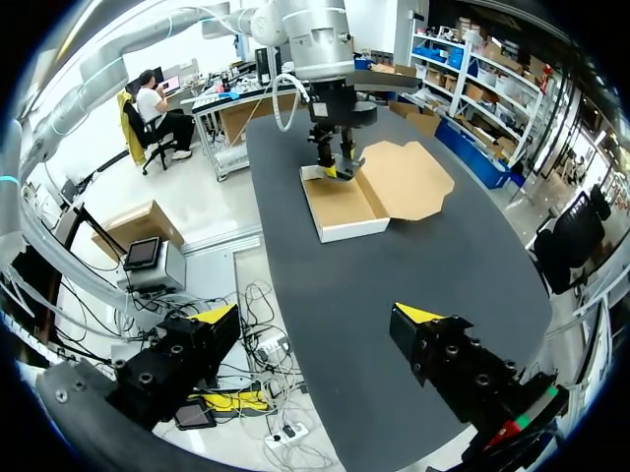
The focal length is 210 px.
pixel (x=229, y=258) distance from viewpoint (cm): 113.9
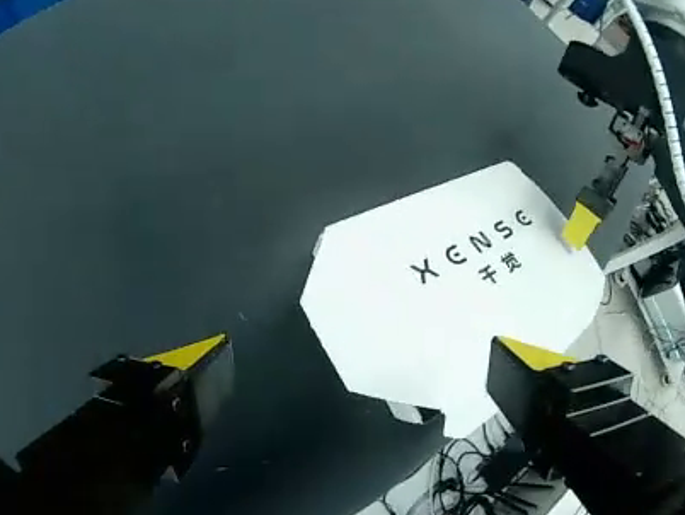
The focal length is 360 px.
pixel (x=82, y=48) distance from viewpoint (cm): 28.6
